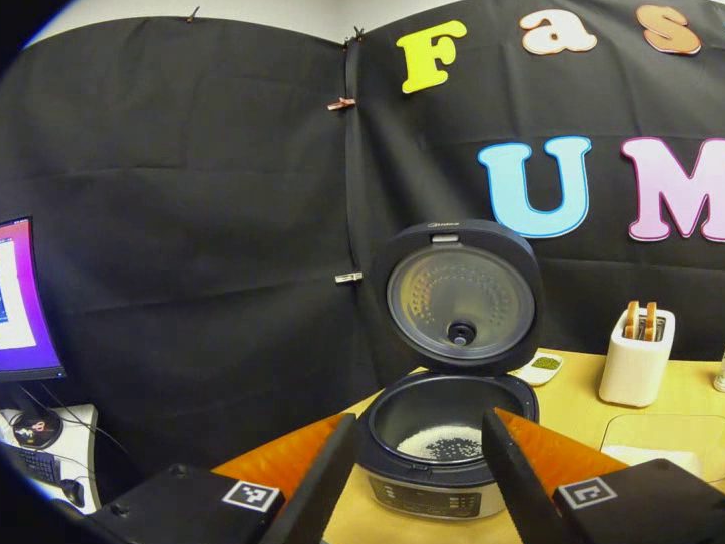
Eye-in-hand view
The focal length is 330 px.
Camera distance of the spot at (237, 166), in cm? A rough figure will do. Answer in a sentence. Relative to the camera, the spot at (237, 166) sits at a depth of 88cm.
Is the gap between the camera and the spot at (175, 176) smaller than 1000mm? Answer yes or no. Yes.
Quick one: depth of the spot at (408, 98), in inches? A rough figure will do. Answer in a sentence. The range from the camera to the spot at (408, 98) is 37in.
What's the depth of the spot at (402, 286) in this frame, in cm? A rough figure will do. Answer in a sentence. Seen from the camera, the spot at (402, 286) lies at a depth of 45cm.
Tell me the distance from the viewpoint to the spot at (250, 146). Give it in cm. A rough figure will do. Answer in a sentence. From the viewpoint of this photo, the spot at (250, 146) is 89cm away.
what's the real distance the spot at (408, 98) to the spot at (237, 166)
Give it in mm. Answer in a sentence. The 3D distance between the spot at (408, 98) and the spot at (237, 166) comes to 618mm.
